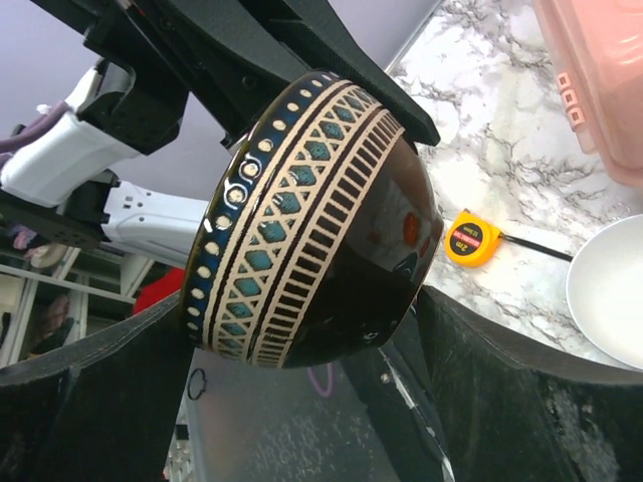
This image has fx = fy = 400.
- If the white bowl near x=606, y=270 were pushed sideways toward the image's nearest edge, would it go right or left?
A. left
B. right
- B. right
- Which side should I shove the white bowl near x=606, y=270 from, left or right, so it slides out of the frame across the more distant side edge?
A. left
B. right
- B. right
